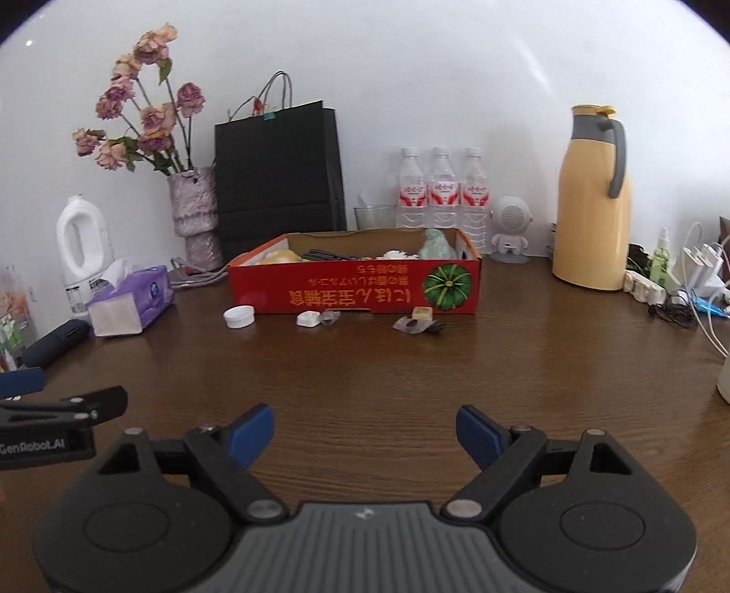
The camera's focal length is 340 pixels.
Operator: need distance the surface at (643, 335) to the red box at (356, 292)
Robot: ~0.383 metres
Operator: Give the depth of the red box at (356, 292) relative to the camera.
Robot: ~0.419 metres
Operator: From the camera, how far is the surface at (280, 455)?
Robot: ~0.221 metres
